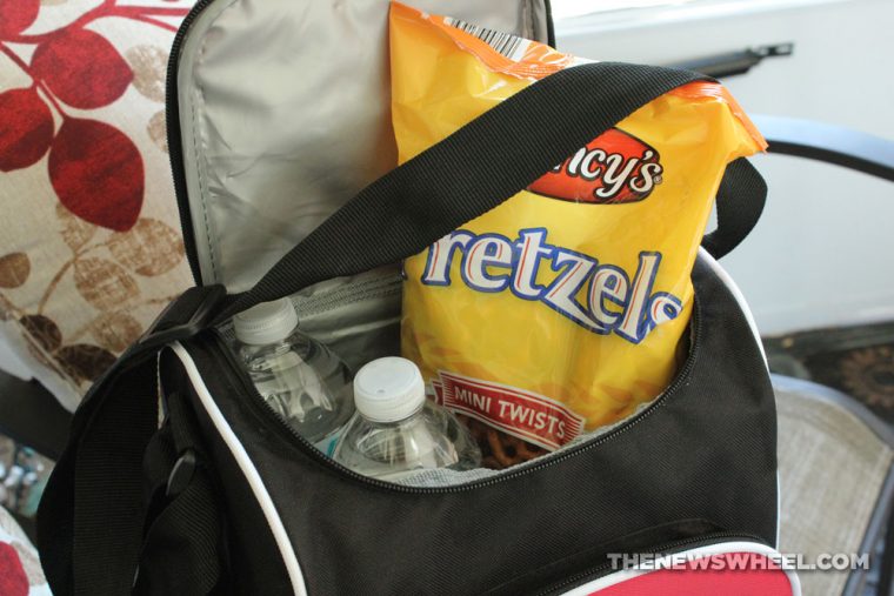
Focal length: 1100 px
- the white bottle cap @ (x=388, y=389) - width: 3.0 cm
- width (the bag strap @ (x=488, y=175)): 3.6 cm
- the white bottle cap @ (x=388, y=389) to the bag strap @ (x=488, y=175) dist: 9.9 cm
